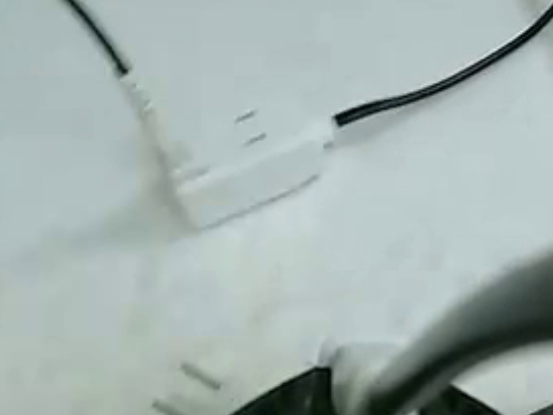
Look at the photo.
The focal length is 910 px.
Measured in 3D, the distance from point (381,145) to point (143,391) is 10.9 centimeters.
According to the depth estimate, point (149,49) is 36.5 centimeters from the camera.
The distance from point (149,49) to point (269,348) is 15.1 centimeters.
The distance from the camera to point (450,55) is 32.2 centimeters.
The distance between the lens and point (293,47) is 34.5 centimeters.
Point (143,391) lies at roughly 26.1 centimeters from the camera.
